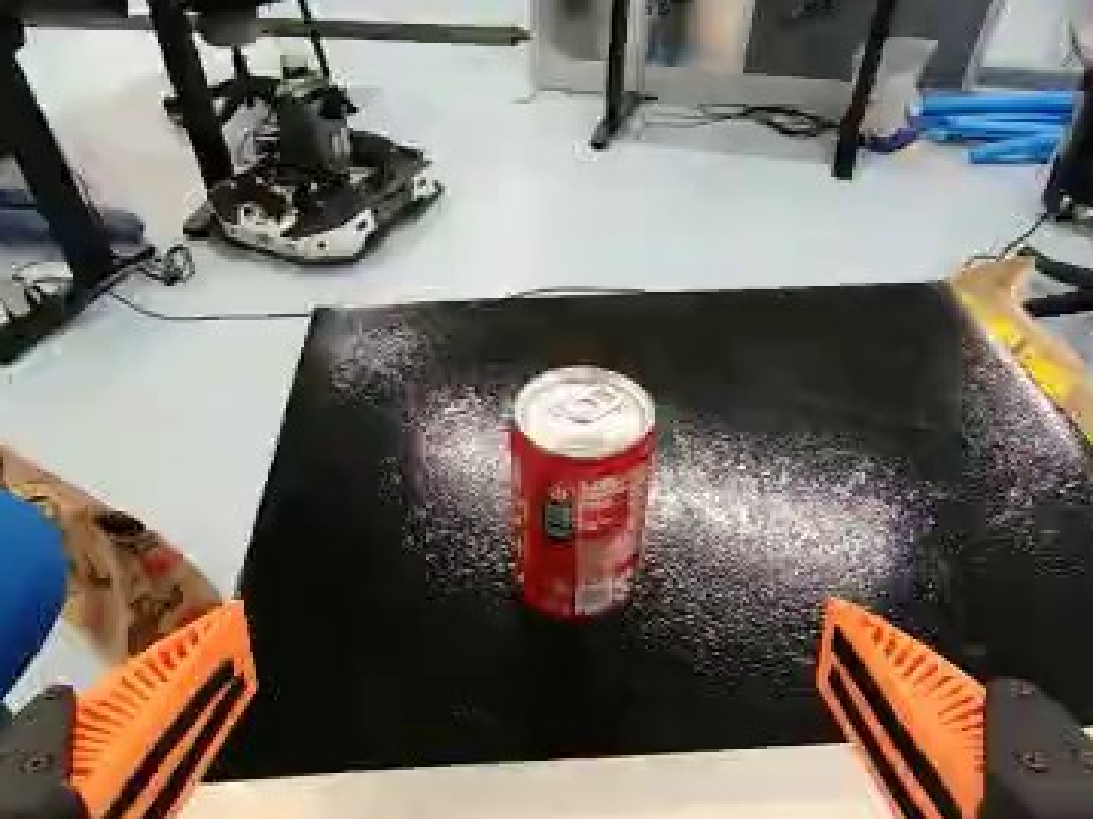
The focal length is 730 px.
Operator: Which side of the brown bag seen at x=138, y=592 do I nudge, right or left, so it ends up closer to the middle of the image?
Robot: left
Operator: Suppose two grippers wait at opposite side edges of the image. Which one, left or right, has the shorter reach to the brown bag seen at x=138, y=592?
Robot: left
